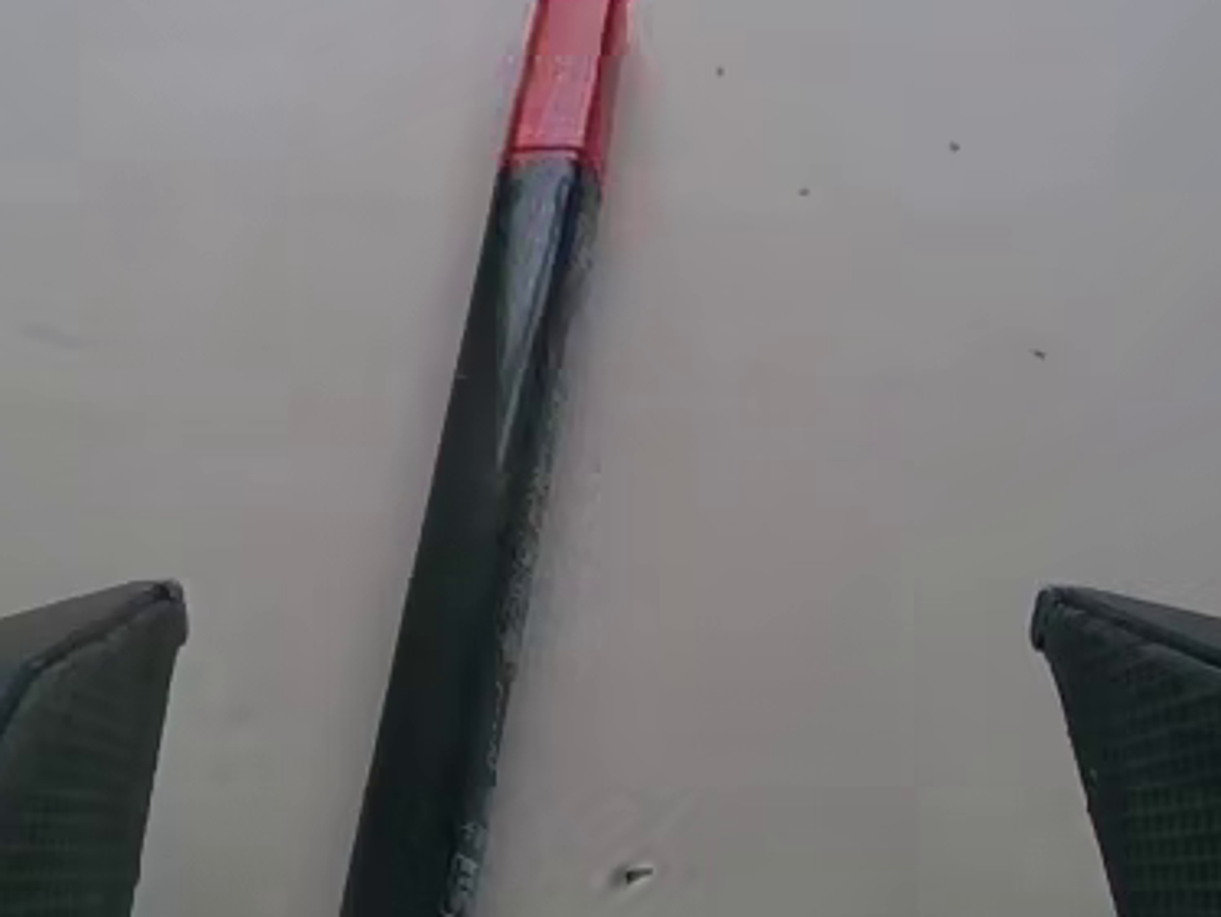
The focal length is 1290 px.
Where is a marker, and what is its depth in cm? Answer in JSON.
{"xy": [471, 575], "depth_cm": 12.0}
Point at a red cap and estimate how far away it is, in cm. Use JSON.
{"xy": [572, 53], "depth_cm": 14.5}
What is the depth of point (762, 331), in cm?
14.0
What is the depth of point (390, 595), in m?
0.127
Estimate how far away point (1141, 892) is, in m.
0.086
